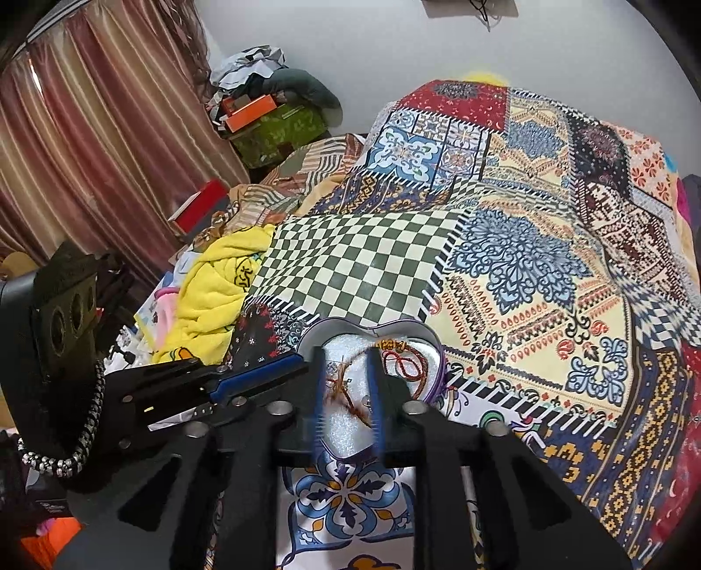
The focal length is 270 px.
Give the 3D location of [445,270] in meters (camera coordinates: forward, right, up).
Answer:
(0.198, 0.080, 0.015)

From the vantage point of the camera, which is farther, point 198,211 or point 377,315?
point 198,211

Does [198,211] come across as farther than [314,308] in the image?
Yes

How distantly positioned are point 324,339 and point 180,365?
0.104 m

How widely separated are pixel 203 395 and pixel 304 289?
5.63 inches

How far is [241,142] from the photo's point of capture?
1.395m

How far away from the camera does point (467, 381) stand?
6.34 inches

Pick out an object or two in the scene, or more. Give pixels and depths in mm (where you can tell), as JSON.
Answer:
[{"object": "red cord bracelet", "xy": [405, 362]}, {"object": "heart-shaped tin", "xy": [432, 336], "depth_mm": 160}, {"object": "yellow blanket", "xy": [214, 285], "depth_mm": 447}, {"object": "patchwork bedspread", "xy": [526, 263], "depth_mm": 174}, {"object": "brown beaded bracelet", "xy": [351, 397]}]

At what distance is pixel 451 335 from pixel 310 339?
10.2 cm

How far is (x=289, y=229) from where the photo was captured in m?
0.361

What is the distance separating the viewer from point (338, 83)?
123.7cm

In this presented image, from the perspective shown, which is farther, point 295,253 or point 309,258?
point 295,253

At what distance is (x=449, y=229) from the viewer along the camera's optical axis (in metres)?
0.223

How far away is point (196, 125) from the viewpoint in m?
1.321

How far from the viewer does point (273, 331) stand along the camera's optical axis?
25.0 centimetres

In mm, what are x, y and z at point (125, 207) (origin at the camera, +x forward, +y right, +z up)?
(1174, -1295, 494)

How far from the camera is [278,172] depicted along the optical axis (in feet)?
3.343

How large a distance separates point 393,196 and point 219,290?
13.31 inches
